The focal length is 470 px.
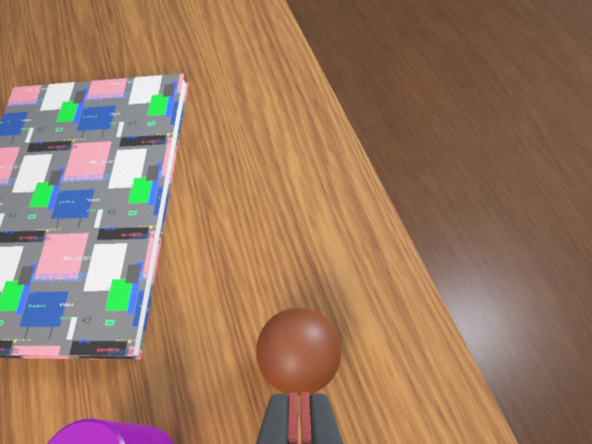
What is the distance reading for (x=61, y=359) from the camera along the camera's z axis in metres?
0.28

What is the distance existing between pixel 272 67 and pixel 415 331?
0.22 metres

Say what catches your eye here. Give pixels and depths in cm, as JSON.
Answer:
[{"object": "book", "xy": [84, 214], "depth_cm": 30.5}, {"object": "ball", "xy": [298, 351], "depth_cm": 21.6}]

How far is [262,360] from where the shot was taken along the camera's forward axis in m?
0.23

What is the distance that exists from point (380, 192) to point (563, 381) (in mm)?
673

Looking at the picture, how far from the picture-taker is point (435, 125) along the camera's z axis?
1.02 m

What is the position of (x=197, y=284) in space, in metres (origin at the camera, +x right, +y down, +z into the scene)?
(-0.059, 0.038, 0.284)

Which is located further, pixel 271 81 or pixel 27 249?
pixel 271 81

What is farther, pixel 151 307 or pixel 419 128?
pixel 419 128

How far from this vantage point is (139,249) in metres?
0.29

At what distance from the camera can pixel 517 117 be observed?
1003 mm

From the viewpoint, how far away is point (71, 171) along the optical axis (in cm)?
32.3

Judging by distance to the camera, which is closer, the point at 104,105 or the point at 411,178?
the point at 104,105

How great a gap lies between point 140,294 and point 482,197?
81.0 cm

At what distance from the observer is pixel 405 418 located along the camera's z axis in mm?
236

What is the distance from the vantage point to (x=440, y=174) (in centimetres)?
97.0

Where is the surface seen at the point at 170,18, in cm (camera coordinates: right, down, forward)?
(-10.5, -17.0, 39.4)

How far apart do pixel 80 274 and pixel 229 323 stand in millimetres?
98
